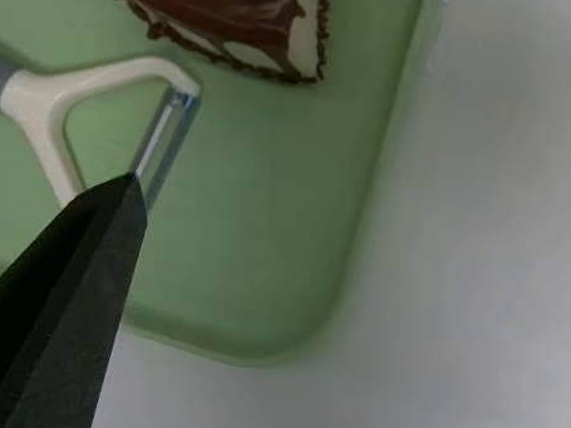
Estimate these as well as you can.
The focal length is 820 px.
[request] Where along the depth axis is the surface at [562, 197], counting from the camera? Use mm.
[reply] 259 mm from the camera.
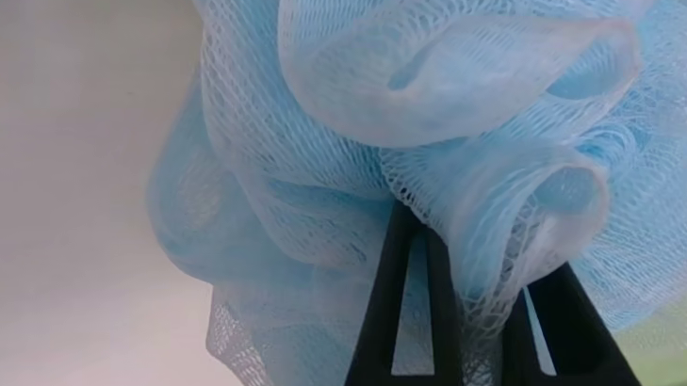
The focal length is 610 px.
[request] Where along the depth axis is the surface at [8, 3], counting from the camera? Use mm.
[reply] 254 mm from the camera.
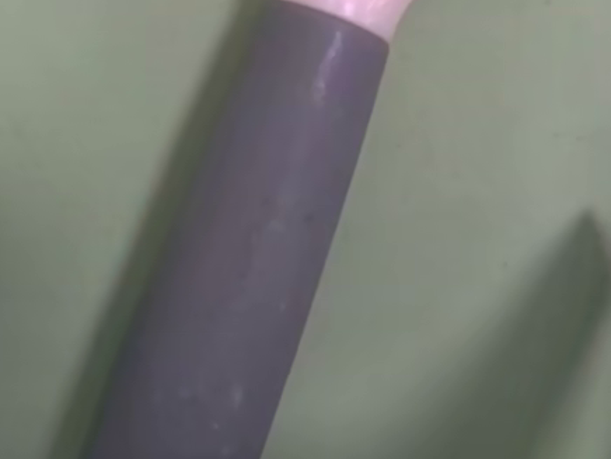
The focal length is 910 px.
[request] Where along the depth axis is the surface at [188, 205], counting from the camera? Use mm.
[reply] 116 mm from the camera.
